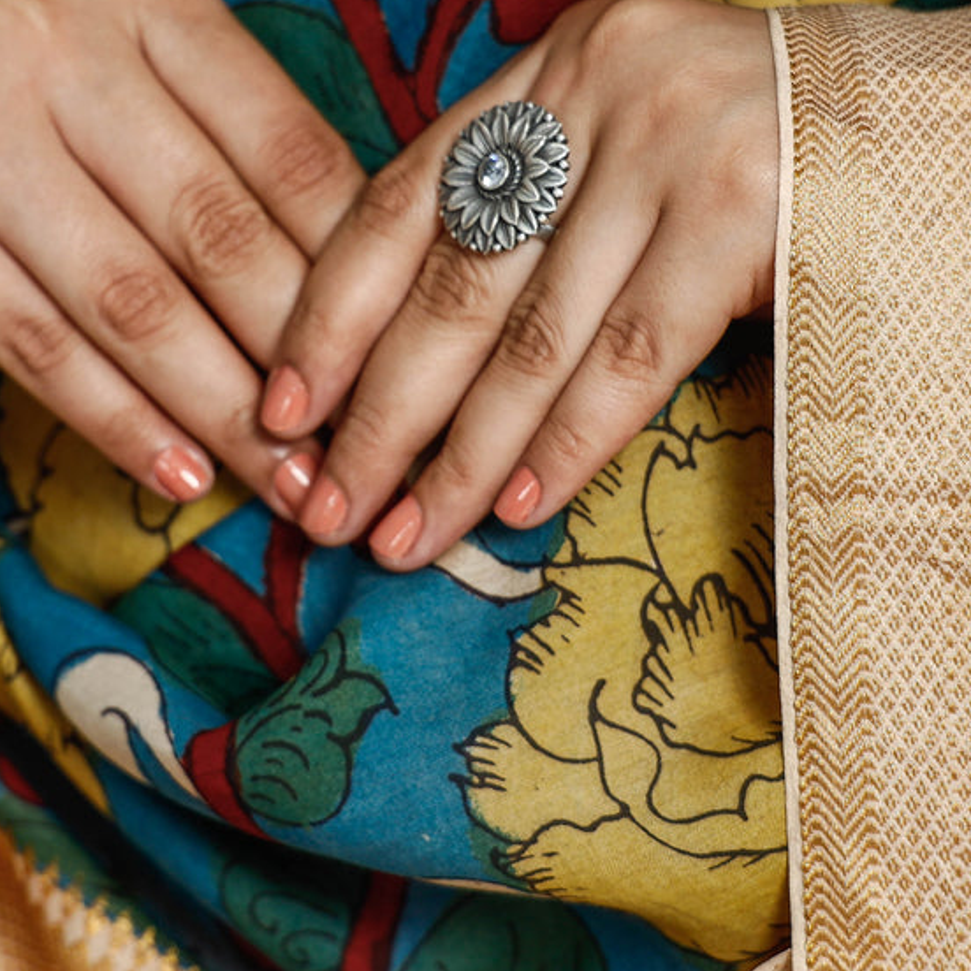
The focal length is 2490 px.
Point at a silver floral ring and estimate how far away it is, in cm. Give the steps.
Pixel: (503, 176)
Opposite edges: (468, 248), (540, 108)
Size in the image = sqrt((540 - 468)^2 + (248 - 108)^2) = 157 px
Real size: about 3.3 cm
Distance from the camera = focal length * real size / size in the image = 2490 * 3.3 / 157 = 52.3 cm
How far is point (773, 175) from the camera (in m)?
0.499
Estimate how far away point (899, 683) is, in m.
0.492
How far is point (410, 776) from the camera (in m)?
0.527
